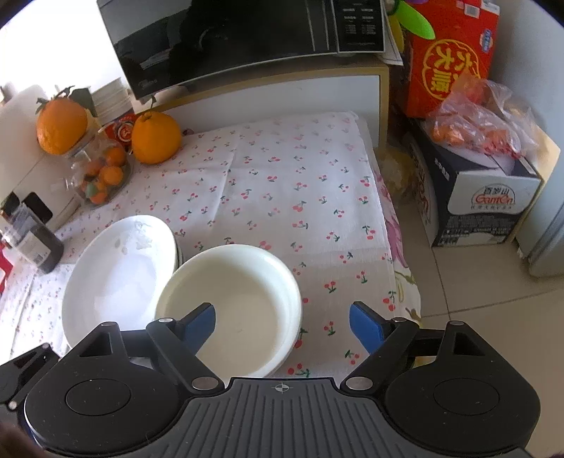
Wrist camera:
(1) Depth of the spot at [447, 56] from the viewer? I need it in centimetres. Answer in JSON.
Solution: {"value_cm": 37.6}
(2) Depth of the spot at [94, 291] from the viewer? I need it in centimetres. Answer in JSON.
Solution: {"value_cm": 25.3}
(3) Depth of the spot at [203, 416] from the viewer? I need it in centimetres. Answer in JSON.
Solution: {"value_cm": 4.5}
